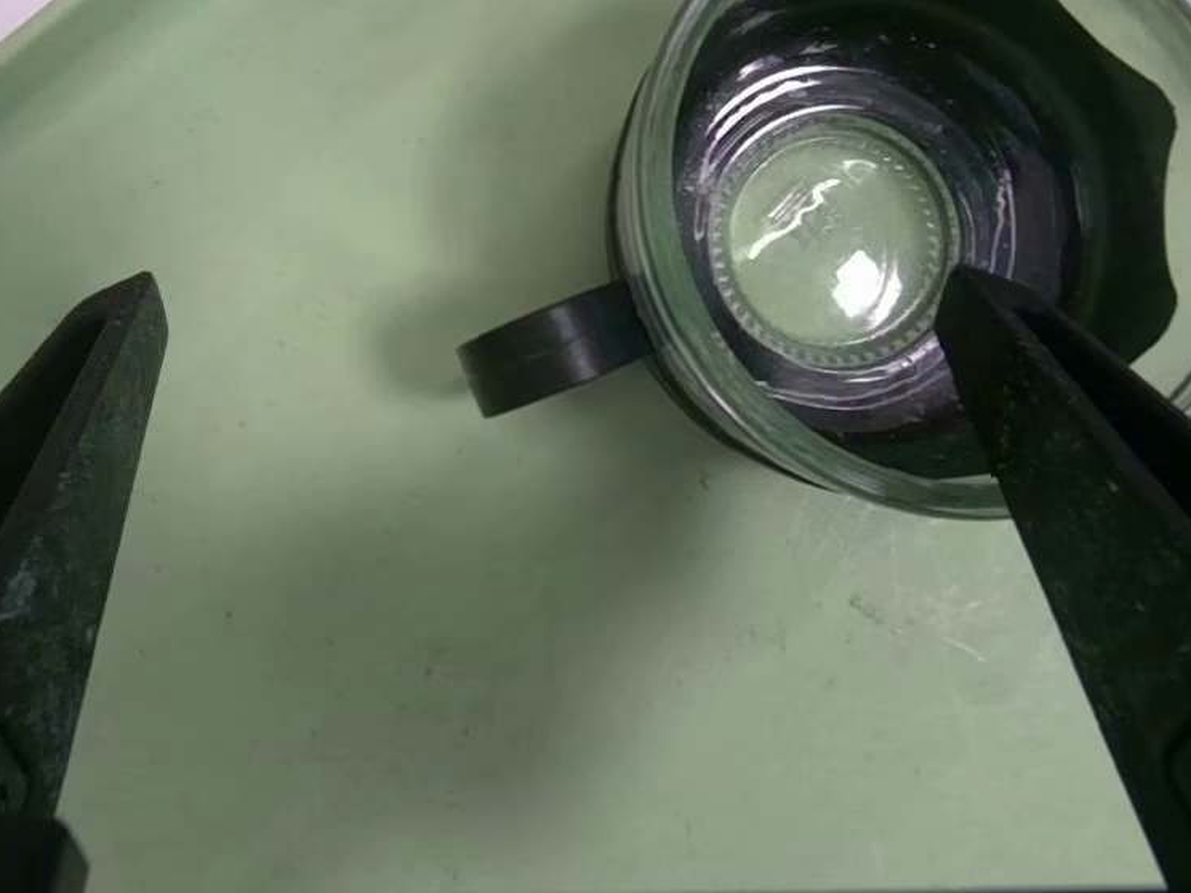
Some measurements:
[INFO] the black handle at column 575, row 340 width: 1.1cm
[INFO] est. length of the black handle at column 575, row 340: 2.4cm
